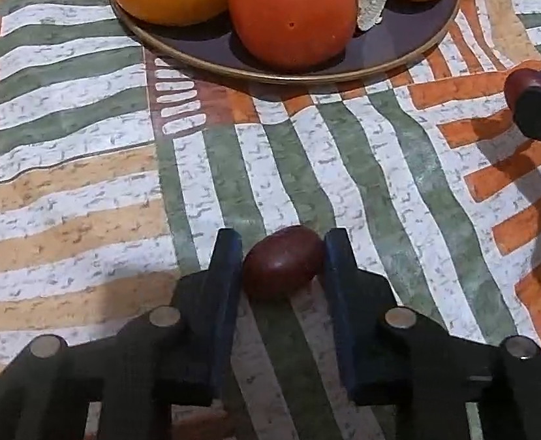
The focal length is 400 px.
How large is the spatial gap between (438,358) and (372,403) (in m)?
0.02

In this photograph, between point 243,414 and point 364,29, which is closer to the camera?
point 243,414

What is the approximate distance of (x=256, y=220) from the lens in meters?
0.13

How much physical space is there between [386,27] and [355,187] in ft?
0.28

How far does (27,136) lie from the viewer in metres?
0.14

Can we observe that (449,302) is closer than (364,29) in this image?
Yes

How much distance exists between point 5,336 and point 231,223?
0.301ft

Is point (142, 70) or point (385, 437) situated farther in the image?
point (142, 70)

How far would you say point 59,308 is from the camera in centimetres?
12.2

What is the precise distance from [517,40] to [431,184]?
135 mm

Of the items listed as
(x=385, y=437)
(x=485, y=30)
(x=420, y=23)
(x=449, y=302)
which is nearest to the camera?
(x=385, y=437)

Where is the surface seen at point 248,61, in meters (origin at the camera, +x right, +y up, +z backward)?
(-0.009, 0.063, -0.152)

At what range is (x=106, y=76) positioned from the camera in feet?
0.49

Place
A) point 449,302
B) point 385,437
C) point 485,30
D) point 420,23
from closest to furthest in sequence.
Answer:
point 385,437 < point 449,302 < point 420,23 < point 485,30

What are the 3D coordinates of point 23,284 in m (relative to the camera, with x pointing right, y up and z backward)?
(-0.088, -0.027, -0.124)

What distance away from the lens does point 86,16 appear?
157mm

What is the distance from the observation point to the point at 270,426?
11.1cm

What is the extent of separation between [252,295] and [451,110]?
11.5 cm

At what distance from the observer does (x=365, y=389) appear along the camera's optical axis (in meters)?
0.07

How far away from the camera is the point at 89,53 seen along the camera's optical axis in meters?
0.15

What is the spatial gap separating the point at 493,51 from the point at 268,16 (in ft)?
0.47

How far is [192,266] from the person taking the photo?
128mm

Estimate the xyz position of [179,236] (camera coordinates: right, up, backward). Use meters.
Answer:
(-0.030, -0.006, -0.130)
